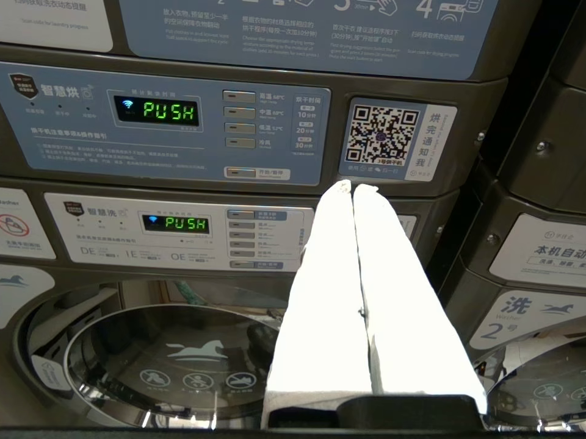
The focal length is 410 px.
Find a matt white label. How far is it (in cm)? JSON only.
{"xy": [555, 253], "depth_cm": 50.0}
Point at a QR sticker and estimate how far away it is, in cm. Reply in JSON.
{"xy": [381, 124], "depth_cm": 38.0}
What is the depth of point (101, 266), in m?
0.483
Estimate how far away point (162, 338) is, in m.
0.629
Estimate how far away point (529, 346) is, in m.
0.654
